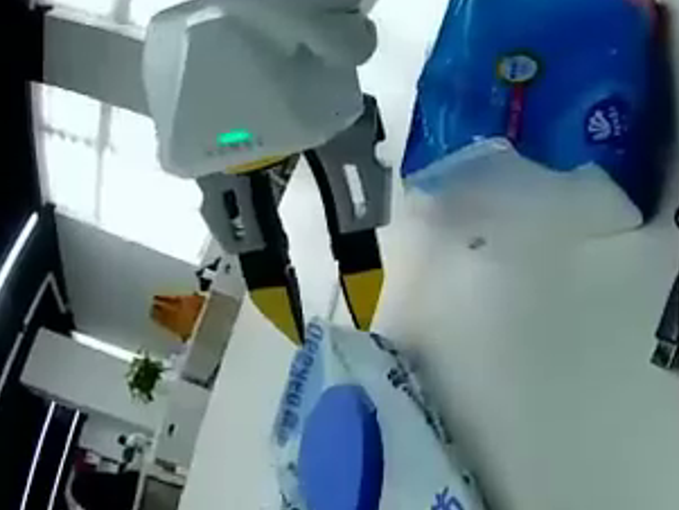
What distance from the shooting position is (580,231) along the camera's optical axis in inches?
6.06

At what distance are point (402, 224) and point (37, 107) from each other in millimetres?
4107

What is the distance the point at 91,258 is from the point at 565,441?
5.25m

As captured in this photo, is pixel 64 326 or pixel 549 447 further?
pixel 64 326

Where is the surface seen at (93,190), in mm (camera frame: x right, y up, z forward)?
(-2264, 721, 4072)

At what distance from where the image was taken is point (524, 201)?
159 millimetres

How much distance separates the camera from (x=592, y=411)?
11.7 cm

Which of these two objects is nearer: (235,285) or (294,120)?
(294,120)

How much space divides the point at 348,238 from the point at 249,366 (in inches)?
17.29

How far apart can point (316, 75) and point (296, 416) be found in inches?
8.88

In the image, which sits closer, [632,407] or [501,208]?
[632,407]

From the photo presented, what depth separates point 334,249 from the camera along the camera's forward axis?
0.24 metres

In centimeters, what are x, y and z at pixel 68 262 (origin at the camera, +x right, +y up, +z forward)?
(-298.8, 8.4, 476.3)

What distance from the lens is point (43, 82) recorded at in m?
3.04

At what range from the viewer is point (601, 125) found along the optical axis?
0.13 meters

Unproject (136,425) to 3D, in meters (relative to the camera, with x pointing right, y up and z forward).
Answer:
(-2.151, -1.658, 4.466)

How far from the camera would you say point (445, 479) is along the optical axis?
138 millimetres

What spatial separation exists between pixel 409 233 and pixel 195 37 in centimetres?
20.4

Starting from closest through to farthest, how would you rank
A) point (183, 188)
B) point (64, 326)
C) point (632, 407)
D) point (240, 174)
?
point (632, 407)
point (240, 174)
point (183, 188)
point (64, 326)

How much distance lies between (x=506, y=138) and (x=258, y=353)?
1.683 feet

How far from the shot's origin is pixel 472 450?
157 mm

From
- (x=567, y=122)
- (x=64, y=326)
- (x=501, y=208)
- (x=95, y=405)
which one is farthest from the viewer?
(x=64, y=326)

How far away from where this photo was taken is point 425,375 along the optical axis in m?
0.21
